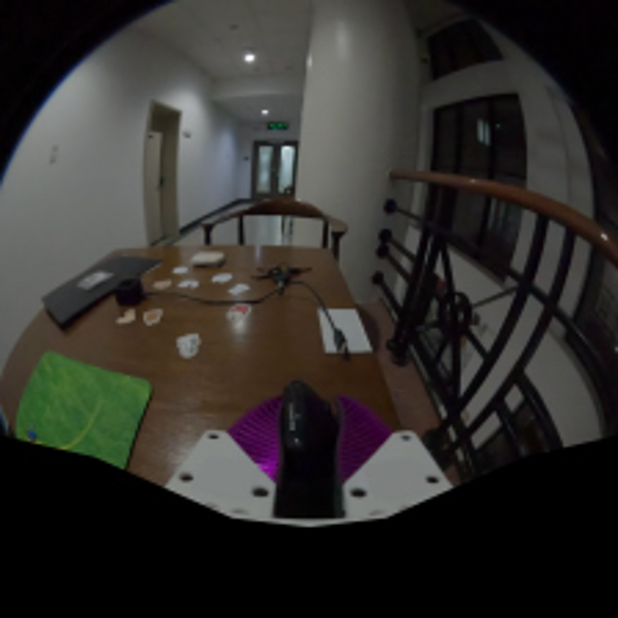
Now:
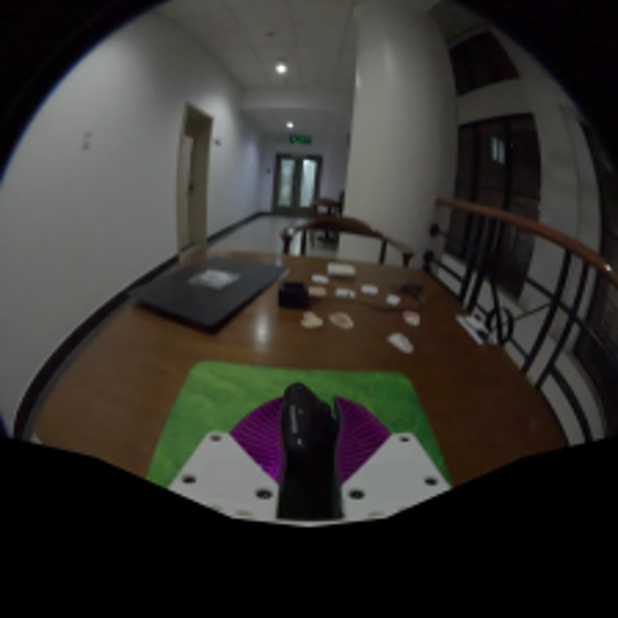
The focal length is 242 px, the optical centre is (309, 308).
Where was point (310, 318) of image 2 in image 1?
[128, 315]
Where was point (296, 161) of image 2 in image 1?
[274, 147]
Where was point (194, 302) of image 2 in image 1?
[67, 303]
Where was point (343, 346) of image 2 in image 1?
[127, 344]
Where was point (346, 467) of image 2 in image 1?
on the gripper
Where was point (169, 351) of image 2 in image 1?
[42, 343]
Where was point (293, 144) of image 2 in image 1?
[271, 131]
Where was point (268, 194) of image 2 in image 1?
[247, 181]
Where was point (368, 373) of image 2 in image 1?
[120, 375]
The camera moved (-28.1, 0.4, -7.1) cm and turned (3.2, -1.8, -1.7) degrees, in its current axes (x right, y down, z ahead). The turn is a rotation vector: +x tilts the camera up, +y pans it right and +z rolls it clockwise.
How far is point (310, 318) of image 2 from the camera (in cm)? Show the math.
Match in image 1: (128, 315)
Lens distortion: too large to triangulate
Depth by eye ~ 38.2 cm
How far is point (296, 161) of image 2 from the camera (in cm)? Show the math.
Match in image 1: (274, 147)
Lens distortion: too large to triangulate
Depth by eye ~ 546.8 cm
